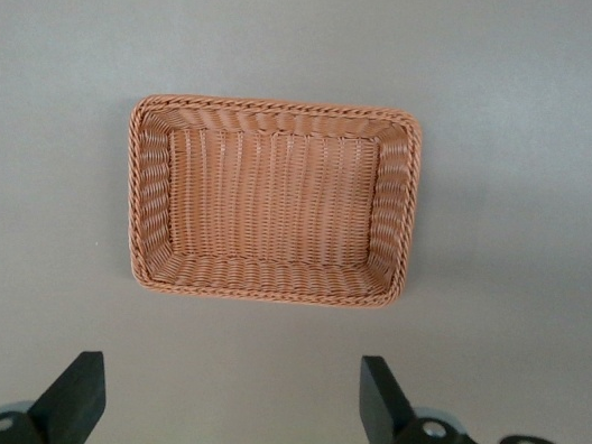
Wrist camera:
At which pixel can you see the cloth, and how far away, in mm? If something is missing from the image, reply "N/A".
N/A
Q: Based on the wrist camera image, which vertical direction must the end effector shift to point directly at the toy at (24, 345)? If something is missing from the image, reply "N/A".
N/A
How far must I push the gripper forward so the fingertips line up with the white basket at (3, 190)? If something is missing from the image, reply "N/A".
N/A
Find the brown basket and give the pixel. If something is missing from the image, reply "N/A".
(274, 109)
